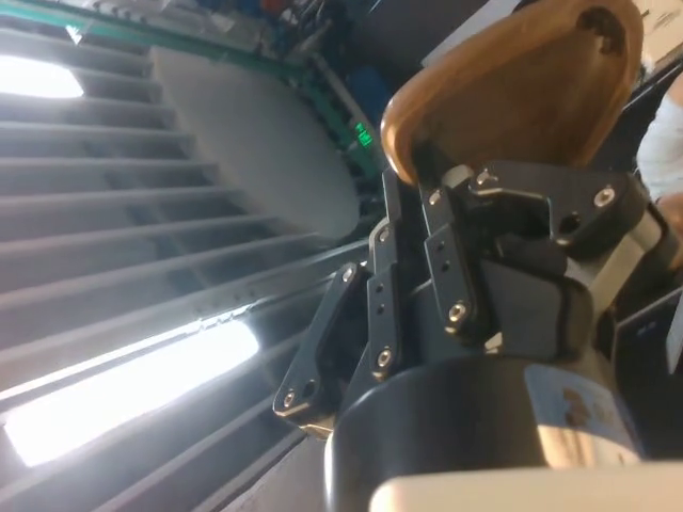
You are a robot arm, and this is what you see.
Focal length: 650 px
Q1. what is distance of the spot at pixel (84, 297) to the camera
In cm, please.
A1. Approximately 224.0 centimeters.

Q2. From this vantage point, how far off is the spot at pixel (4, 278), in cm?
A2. The depth is 211.4 centimeters.

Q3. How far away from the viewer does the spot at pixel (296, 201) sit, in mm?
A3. 3375 millimeters or so.

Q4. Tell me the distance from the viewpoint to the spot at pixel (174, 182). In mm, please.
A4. About 2971 millimeters from the camera.

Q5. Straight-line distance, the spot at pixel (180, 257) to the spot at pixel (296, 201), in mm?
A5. Looks like 938 millimeters.

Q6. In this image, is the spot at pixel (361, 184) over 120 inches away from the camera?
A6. yes

